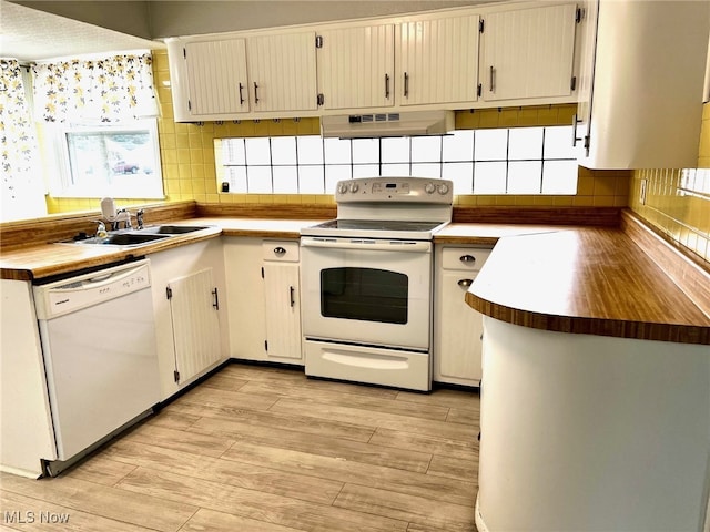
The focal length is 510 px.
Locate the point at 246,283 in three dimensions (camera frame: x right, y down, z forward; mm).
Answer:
(-686, 109, 3244)

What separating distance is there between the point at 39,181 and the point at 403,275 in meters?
3.44

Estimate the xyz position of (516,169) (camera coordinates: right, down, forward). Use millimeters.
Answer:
(1027, -618, 3254)

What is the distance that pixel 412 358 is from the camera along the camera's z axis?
9.47 feet

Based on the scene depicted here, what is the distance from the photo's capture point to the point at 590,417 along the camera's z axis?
1.34 metres

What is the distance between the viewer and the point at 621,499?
1345mm

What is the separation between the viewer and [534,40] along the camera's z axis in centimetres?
270

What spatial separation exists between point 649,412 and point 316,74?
2.61 metres

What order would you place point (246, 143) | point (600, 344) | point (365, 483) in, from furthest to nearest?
1. point (246, 143)
2. point (365, 483)
3. point (600, 344)

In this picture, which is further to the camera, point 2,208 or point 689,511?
point 2,208

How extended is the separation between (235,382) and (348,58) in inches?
81.7

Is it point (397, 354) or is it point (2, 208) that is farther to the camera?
point (2, 208)

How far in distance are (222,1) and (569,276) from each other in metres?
2.88

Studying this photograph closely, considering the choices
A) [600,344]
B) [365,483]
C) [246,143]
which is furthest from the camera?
[246,143]

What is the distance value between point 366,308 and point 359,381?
1.48ft

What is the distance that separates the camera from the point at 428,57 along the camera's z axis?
2906mm

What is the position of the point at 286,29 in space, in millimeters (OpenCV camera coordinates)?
(-423, -1470, 3174)

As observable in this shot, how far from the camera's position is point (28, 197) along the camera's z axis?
4.29 m

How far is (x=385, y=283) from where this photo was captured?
288cm

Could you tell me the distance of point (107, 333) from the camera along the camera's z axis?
233 centimetres

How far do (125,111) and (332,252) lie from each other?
7.13 feet

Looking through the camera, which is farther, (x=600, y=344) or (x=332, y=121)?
(x=332, y=121)

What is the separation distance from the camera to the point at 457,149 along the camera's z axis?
3.34 m
